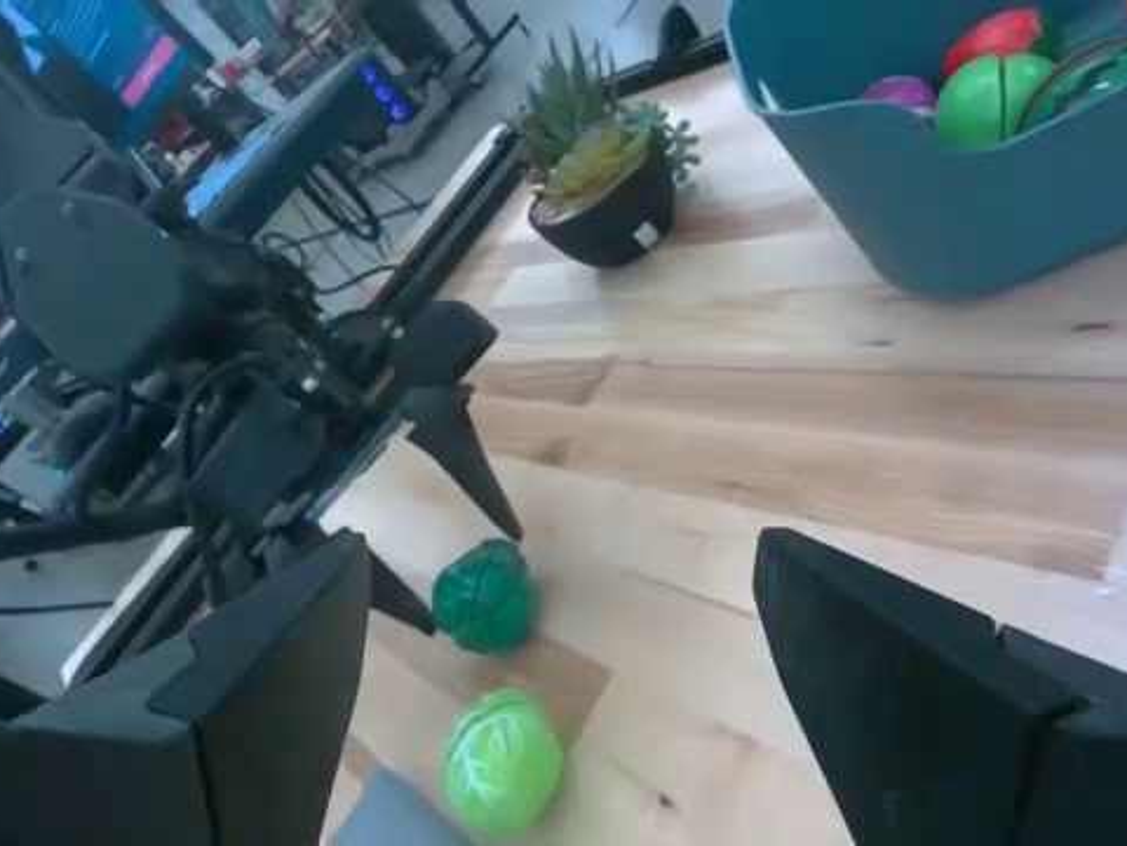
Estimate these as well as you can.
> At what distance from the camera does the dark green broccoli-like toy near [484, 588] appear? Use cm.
About 35.2 centimetres.
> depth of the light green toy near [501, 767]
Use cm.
About 28.0 centimetres.
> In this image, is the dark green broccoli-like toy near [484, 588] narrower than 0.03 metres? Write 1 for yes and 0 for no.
0
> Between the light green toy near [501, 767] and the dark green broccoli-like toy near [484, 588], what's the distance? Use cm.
About 8.9 centimetres.
